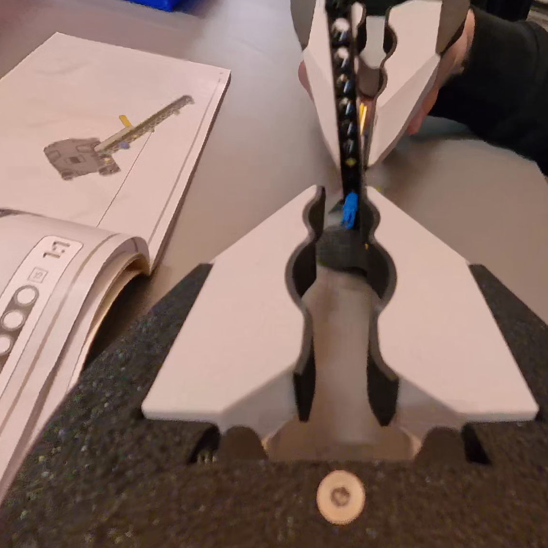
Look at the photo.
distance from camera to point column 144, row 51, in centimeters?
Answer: The camera is 31.1 centimeters from point column 144, row 51.
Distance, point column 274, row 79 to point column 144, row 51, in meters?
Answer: About 0.102 meters.
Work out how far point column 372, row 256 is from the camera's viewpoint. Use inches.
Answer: Somewhere near 4.0 inches.
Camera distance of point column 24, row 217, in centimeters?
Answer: About 16.7 centimeters from the camera.
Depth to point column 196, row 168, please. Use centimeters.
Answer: Roughly 24.7 centimeters from the viewpoint.
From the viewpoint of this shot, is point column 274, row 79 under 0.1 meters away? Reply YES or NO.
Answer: NO
